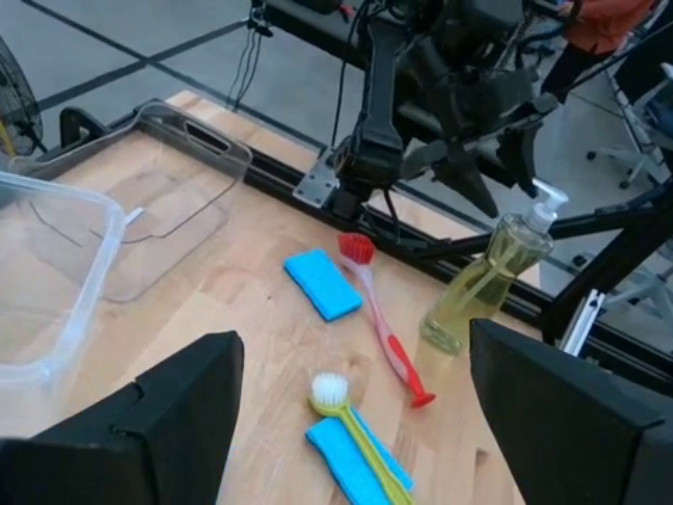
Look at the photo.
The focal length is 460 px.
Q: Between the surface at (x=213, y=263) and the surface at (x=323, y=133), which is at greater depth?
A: the surface at (x=323, y=133)
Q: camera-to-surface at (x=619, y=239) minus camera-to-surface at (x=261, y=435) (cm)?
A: 17.1 centimetres
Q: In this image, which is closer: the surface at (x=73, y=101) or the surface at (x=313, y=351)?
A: the surface at (x=313, y=351)
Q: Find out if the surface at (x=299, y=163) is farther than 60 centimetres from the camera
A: yep
